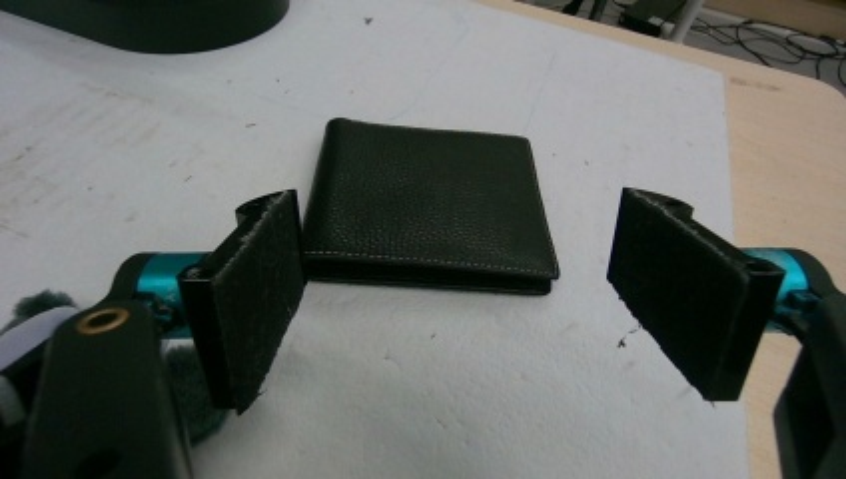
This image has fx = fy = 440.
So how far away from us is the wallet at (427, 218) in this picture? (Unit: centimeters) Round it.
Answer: Looks like 19 cm.
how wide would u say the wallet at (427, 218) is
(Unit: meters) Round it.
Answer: Somewhere near 0.11 m.
